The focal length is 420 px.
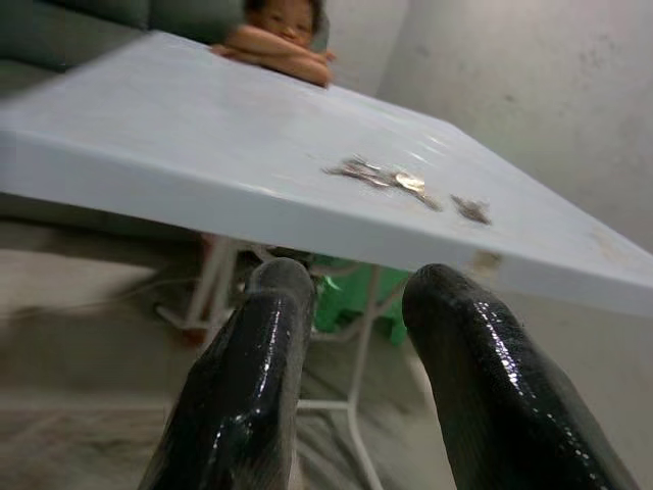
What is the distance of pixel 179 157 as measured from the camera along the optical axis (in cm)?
29.4

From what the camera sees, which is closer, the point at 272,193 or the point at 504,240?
the point at 272,193

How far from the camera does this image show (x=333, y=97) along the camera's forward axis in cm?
83.9

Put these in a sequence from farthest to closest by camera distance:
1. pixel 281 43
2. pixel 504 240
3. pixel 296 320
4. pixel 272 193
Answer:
pixel 281 43 > pixel 504 240 > pixel 272 193 > pixel 296 320

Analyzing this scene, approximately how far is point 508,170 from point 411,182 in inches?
15.28

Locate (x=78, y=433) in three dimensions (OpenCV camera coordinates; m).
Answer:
(-0.507, 0.376, 0.816)

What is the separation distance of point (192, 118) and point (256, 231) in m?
0.16

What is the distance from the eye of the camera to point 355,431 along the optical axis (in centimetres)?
90.5

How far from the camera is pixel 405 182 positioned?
0.44m

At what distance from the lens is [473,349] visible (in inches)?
2.65

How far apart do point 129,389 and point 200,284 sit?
12.77 inches

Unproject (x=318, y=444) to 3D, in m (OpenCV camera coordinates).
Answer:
(-0.034, 0.464, 0.956)

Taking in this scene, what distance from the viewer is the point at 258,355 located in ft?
0.21

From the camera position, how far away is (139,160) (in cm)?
26.7

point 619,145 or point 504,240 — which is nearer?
point 504,240

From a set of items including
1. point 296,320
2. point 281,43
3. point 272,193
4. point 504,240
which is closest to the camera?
point 296,320

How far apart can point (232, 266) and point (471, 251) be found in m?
0.55

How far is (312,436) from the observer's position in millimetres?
970

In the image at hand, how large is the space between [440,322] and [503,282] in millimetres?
335

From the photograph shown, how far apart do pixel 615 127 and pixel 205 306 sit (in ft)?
3.26

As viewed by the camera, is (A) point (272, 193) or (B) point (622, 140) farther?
(B) point (622, 140)

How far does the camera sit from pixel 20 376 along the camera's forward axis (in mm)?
856

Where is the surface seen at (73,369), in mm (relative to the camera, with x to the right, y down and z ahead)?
(-571, 276, 905)
